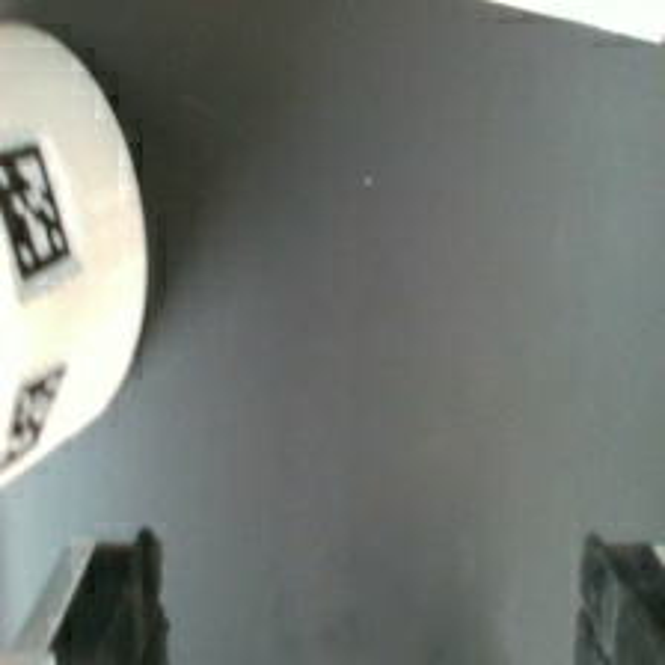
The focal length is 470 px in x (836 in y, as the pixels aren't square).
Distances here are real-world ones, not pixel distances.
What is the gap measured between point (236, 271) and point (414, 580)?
0.348 ft

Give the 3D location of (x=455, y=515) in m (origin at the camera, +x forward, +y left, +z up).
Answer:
(0.200, -0.050, -0.045)

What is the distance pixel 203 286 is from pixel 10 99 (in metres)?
0.071

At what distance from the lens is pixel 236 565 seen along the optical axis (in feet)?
0.662

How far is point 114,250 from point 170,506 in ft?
0.221

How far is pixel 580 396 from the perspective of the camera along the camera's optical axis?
19.4 cm

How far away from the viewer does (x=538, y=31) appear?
0.571 ft

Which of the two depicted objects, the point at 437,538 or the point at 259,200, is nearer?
the point at 259,200

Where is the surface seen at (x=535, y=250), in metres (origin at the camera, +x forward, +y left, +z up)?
(0.185, -0.078, 0.017)

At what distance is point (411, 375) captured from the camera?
19.2 centimetres

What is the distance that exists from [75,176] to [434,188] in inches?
4.93

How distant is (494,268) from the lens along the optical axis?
18.6 cm

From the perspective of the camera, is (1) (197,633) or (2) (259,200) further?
(1) (197,633)

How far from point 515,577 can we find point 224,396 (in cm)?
13.2

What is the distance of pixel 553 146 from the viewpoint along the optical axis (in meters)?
0.180

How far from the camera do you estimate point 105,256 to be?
16.0cm

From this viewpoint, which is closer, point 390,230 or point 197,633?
point 390,230

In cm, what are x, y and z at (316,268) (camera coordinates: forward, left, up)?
(18.5, 0.8, 1.3)

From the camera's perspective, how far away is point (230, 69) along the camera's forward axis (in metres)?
0.175

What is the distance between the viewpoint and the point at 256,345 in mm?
189

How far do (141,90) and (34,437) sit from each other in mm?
78
